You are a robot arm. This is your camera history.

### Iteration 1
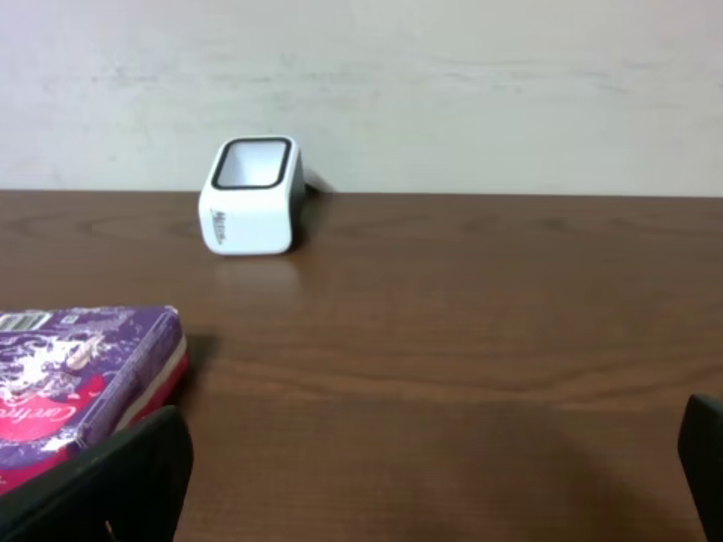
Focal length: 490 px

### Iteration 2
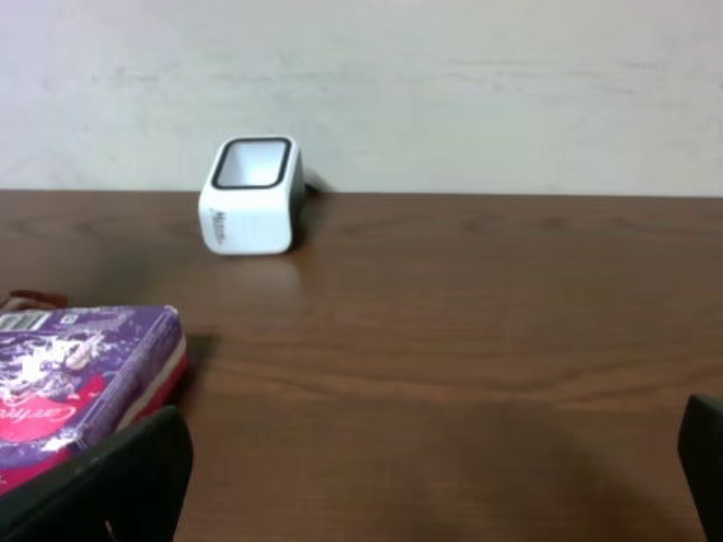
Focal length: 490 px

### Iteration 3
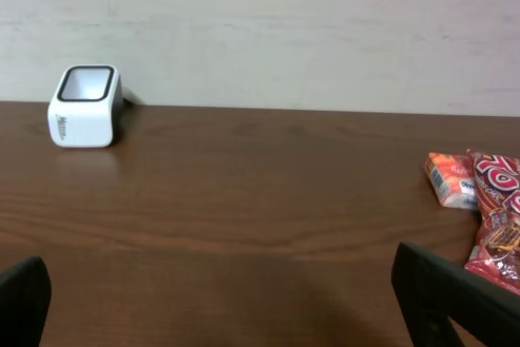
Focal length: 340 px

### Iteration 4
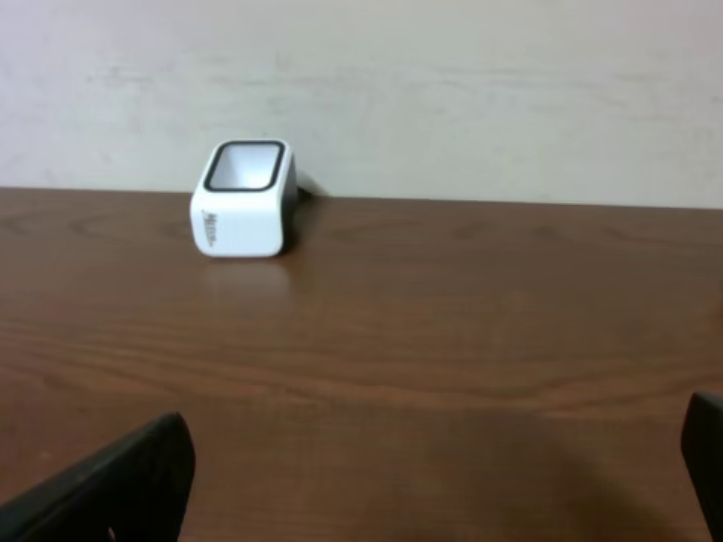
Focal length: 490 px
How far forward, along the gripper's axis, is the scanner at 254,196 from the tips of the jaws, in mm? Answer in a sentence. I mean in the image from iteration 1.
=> Ignoring sideways offset, the scanner at 254,196 is ahead of the fingertips along the approach axis by 378 millimetres.
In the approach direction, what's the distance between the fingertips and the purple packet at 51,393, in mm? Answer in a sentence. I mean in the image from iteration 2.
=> The remaining forward travel before the fingers are even with the purple packet at 51,393 is 131 millimetres.
